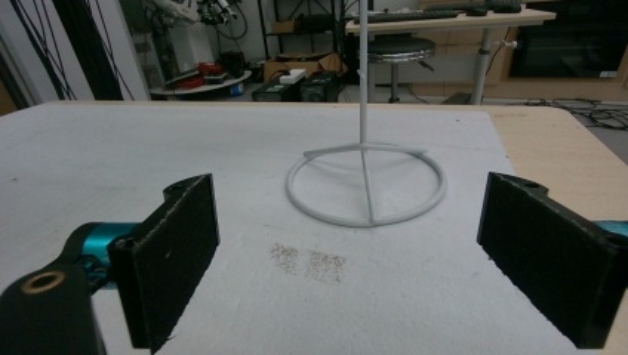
line length the spot at (150, 105) to the spot at (80, 65) (inches) = 39.2
more distant of the spot at (245, 194) / the spot at (80, 65) = spot at (80, 65)
the spot at (108, 198) z distance from camera (inches) = 11.5
the spot at (150, 105) depth from viewpoint (inches) = 21.7
estimated depth of the spot at (256, 266) (inches) = 8.1
distance from the spot at (505, 98) to the spot at (245, 194) (inches) = 98.8
